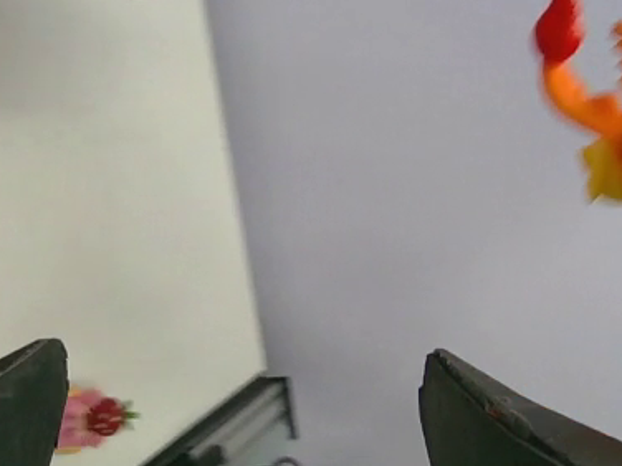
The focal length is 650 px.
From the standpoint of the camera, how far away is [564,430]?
3.73 inches

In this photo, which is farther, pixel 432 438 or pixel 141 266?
pixel 141 266

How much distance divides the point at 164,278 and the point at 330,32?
1.250 ft

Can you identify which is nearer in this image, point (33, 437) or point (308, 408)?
point (33, 437)

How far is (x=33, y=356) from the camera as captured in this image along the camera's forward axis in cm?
12.6

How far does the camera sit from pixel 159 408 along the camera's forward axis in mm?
634

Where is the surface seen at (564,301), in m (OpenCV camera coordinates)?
(0.294, 0.081, 0.771)

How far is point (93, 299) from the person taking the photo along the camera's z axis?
0.561 metres

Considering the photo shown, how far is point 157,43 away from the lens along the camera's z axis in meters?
0.720

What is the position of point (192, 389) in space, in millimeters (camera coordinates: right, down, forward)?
(-130, 171, 695)

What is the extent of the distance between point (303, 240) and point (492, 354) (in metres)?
0.279

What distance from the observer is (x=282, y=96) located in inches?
34.04

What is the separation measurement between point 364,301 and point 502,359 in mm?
183

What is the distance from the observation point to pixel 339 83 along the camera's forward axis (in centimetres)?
83.6

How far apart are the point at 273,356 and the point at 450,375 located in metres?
0.799

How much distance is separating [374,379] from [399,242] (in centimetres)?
18.7

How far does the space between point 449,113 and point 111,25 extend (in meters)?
0.394

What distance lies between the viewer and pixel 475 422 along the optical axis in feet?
0.361

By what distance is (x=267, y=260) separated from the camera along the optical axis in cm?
89.4

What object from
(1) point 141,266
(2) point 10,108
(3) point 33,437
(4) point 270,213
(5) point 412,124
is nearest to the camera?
(3) point 33,437

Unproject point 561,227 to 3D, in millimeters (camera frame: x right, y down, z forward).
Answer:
(284, -5, 763)

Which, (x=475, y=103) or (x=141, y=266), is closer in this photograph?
(x=141, y=266)

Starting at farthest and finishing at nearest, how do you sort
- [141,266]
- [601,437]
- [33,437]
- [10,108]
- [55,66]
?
1. [141,266]
2. [55,66]
3. [10,108]
4. [33,437]
5. [601,437]
